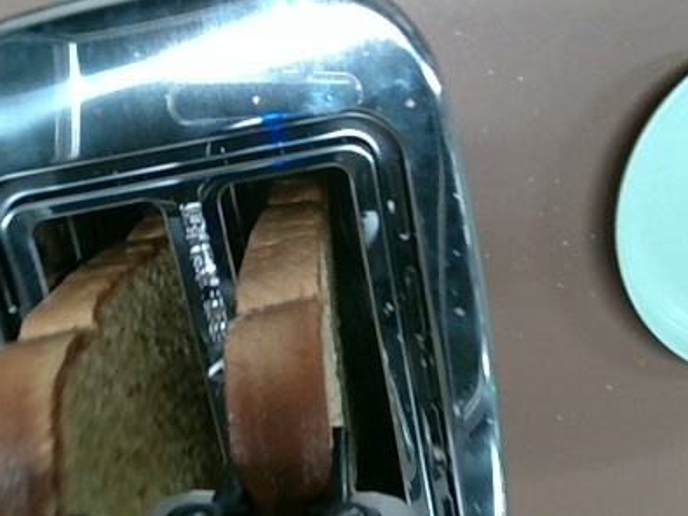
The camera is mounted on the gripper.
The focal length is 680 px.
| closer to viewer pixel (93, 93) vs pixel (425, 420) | pixel (93, 93) |
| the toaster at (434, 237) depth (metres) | 0.19 |
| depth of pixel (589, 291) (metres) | 0.40 |
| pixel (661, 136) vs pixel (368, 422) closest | pixel (368, 422) |
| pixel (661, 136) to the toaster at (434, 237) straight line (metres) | 0.23 |
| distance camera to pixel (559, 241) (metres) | 0.39 |
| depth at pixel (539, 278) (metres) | 0.39 |
